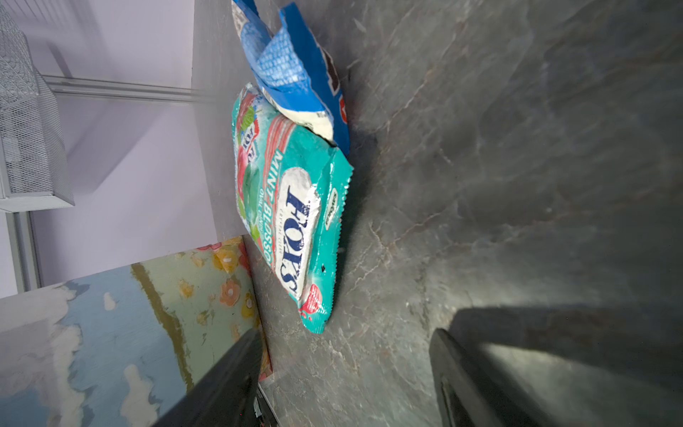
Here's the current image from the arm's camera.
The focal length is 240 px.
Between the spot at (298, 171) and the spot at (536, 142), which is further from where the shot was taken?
spot at (298, 171)
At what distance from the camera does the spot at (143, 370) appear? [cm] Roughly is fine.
23
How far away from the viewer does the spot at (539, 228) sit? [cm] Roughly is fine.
7
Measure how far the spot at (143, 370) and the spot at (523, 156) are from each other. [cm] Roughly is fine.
33
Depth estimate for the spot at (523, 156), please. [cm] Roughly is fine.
7
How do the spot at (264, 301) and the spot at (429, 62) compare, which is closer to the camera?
spot at (429, 62)
